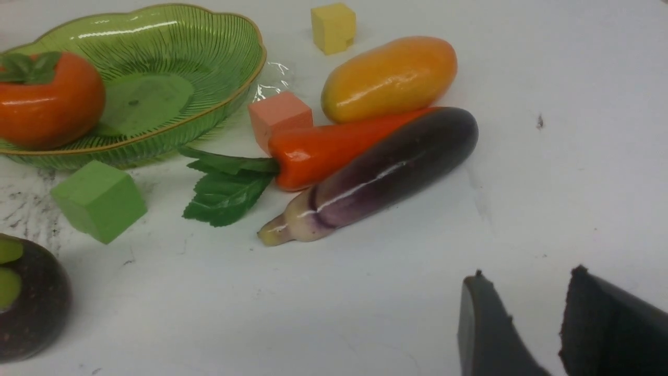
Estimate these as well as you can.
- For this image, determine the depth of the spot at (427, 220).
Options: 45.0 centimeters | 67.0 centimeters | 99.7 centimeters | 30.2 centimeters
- 30.2 centimeters
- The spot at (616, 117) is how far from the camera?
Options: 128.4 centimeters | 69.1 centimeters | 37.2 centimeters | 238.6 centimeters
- 37.2 centimeters
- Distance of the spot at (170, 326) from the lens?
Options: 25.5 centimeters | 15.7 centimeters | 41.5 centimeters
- 25.5 centimeters
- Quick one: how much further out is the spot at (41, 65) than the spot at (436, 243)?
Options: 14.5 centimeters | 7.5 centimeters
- 7.5 centimeters
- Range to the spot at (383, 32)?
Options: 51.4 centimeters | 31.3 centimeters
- 51.4 centimeters
